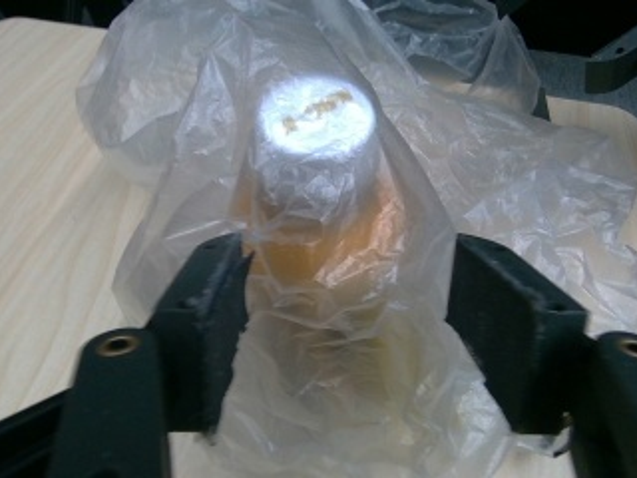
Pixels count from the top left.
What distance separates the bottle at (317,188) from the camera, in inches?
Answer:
3.9 inches
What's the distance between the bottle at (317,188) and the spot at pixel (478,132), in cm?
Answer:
18.7 centimetres
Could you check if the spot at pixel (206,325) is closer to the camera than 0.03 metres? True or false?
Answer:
False
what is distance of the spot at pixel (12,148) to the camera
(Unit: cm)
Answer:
32.6 centimetres
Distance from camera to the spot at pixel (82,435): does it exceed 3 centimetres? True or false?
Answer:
True
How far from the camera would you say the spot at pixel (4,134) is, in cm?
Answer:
33.4 centimetres
